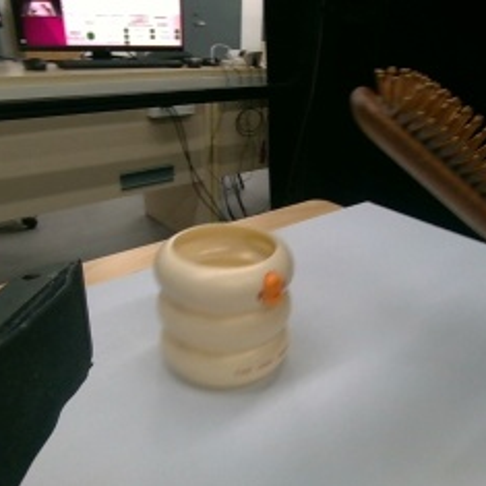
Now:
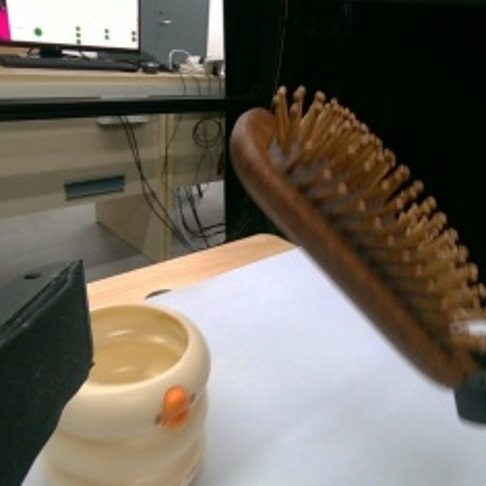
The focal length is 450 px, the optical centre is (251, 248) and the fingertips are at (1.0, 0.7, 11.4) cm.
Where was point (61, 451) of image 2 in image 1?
[174, 324]
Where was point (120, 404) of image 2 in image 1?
[229, 281]
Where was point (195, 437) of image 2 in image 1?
[283, 326]
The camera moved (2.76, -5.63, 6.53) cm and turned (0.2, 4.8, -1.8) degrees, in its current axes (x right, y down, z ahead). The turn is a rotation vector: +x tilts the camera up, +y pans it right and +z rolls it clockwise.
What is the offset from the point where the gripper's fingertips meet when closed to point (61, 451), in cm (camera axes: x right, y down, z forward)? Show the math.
Match in image 1: (174, 324)
Lens distortion: small
Corrected for the turn = (174, 324) rotated by (-0.2, -4.8, 1.8) degrees = (132, 324)
Disparity in y = 324 - 451 = -127 px
Pixels from centre = 324 - 248 = 76 px
Depth = (focal length * move down - pixels from centre * move ahead) / disparity = (450 * (-5.63) - 76 * 6.53) / (-127) = (-2533.5 - 496.28) / (-127) = -3029.78 / (-127) = 23.9 cm
Right of the camera: about -10.2 cm
Down from the camera: about 10.9 cm
From the fingertips = (right, down, depth) - fingertips = (-10.2, 10.9, 23.9) - (1.0, 0.7, 11.4) = (-11.2, 10.2, 12.5) cm
Between the fingers? no
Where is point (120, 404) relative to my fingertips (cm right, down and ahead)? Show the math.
Match in image 1: (229, 281)
Lens distortion: small
Corrected for the turn = (229, 281) rotated by (-0.2, -4.8, 1.8) degrees = (190, 282)
Disparity in y = 282 - 404 = -122 px
Pixels from centre = 282 - 248 = 34 px
Depth = (focal length * move down - pixels from centre * move ahead) / disparity = (450 * (-5.63) - 34 * 6.53) / (-122) = (-2533.5 - 222.02) / (-122) = -2755.52 / (-122) = 22.6 cm
Right of the camera = (x - centre x) * depth / focal length = (120 - 251) * 22.6 / 450 = -6.6 cm
Down from the camera = (y - centre y) * depth / focal length = (404 - 248) * 22.6 / 450 = 7.8 cm
From the fingertips = (right, down, depth) - fingertips = (-6.6, 7.8, 22.6) - (1.0, 0.7, 11.4) = (-7.6, 7.1, 11.2) cm
Between the fingers? no
